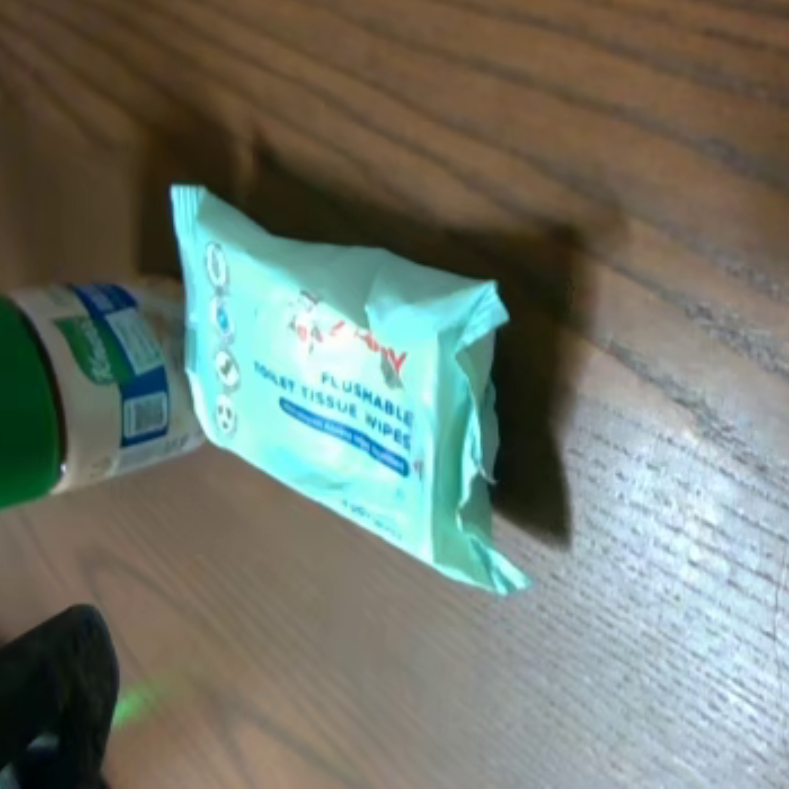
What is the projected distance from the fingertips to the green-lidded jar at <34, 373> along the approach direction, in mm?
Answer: 115 mm
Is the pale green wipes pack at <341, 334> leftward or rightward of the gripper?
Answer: left
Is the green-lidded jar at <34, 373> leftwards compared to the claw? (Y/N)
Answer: Y
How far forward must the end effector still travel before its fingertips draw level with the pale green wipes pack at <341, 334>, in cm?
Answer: 9 cm
